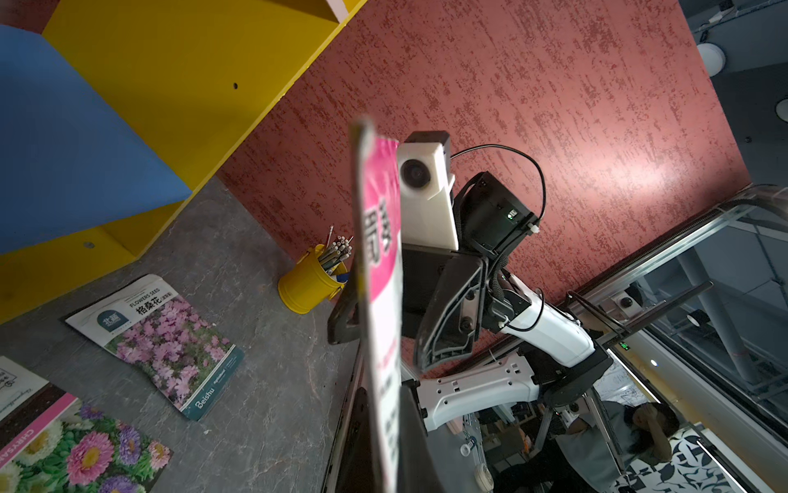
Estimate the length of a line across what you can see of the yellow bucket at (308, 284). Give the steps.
Real size ~ 8.8 cm
Edges: (297, 263), (320, 302)
Apparent size = sqrt((320 - 297)**2 + (302 - 263)**2) = 45 px
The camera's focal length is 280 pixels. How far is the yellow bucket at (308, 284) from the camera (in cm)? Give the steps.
Depth = focal length * real size / apparent size = 280 * 8.8 / 45 = 54.8 cm
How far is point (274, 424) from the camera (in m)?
0.41
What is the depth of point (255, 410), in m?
0.40
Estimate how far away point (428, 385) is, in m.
0.48
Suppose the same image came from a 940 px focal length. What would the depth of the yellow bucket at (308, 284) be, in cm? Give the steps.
Depth = focal length * real size / apparent size = 940 * 8.8 / 45 = 183.8 cm
